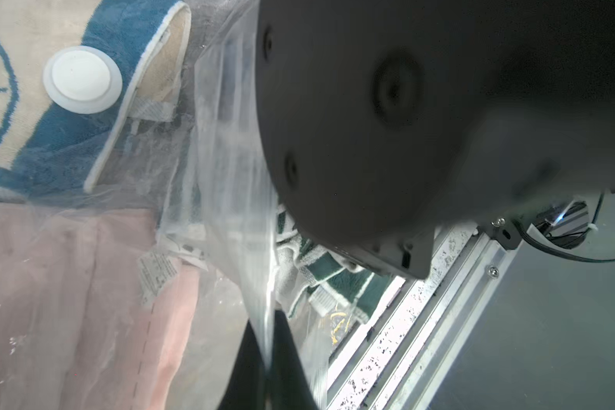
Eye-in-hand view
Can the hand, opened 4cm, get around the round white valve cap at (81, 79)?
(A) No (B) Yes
A
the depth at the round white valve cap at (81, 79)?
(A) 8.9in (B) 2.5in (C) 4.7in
A
